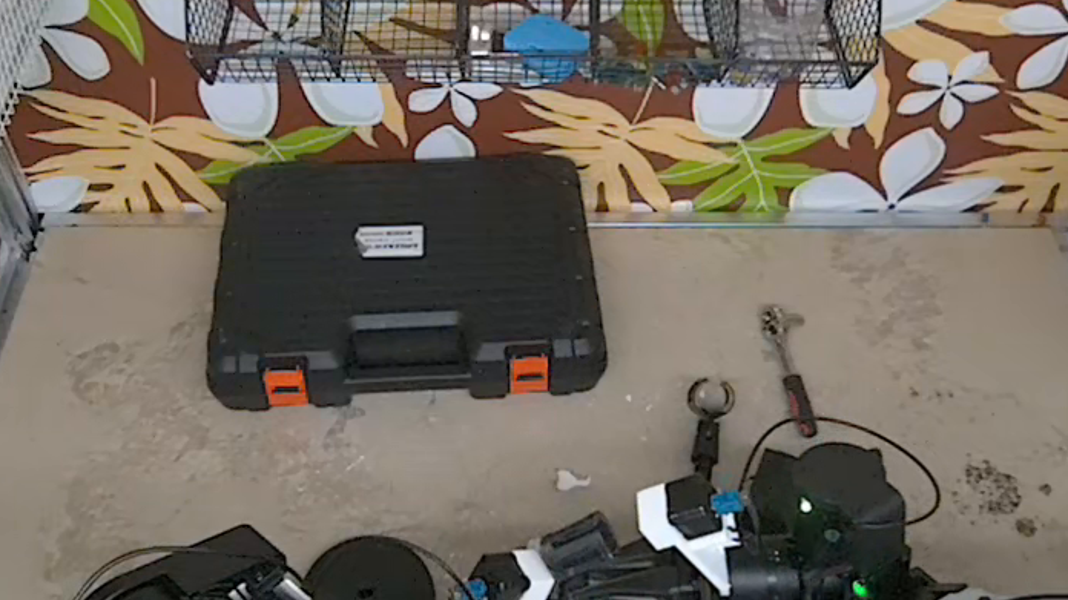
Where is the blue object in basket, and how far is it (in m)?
(551, 48), 0.965 m
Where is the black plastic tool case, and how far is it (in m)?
(333, 276), 1.087 m
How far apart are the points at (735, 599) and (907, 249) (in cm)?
60.0
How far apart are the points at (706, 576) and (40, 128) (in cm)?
84.0
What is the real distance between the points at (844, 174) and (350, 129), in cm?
53.9
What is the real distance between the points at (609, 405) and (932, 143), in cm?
46.2
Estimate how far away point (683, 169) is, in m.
1.231
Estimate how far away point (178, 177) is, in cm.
123.4
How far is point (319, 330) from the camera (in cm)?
103.9
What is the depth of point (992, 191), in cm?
125.1
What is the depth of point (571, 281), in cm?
107.8
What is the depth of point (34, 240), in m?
1.248
